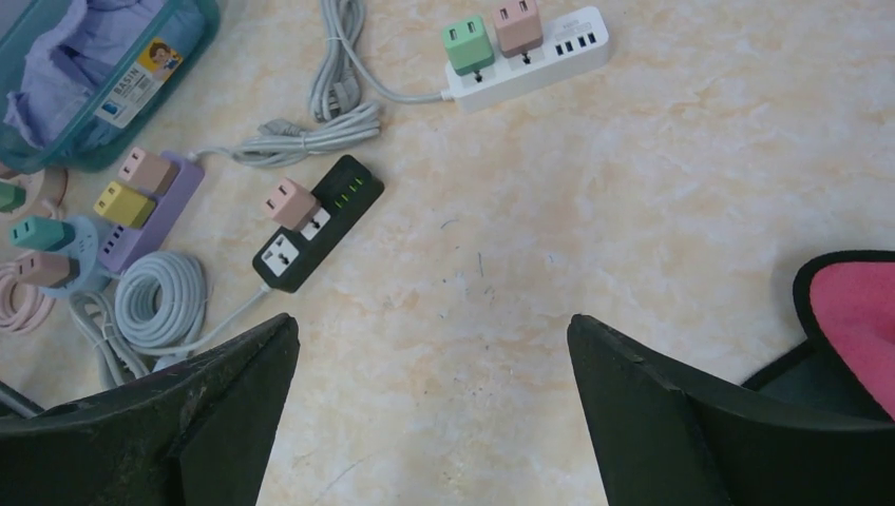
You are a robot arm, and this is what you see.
1. Which way would a fan aimed from the plug near (514, 21) at the black power strip near (349, 189) push the air, left or right as seen by the camera?
Left.
2. To close the gap between the black power strip near (349, 189) and the plug near (514, 21) by moving only the plug near (514, 21), which way should the arm slide it in the image, right or left?
Left.
